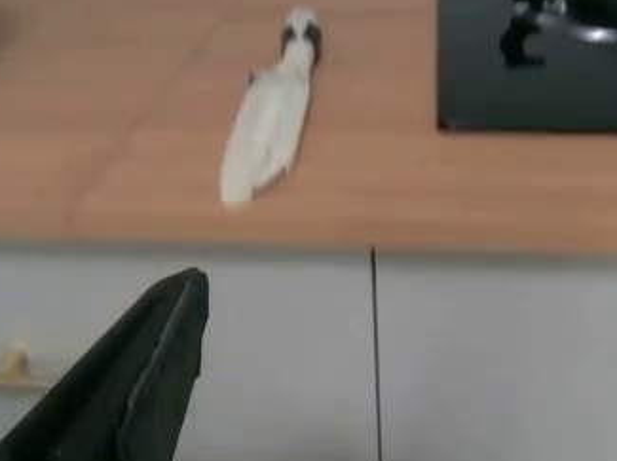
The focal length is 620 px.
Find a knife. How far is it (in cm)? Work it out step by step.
Position in the image: (262, 147)
Opposite edges: (243, 98), (304, 120)
Span in the image = sqrt((304 - 243)^2 + (120 - 98)^2) = 65 px
Actual span ≈ 3.7 cm
Distance = focal length * actual span / span in the image = 620 * 3.7 / 65 = 35.3 cm
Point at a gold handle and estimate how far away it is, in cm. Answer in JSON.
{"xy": [8, 378], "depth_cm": 40.2}
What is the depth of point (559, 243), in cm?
29.4
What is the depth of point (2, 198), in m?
0.305
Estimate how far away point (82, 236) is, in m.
0.299
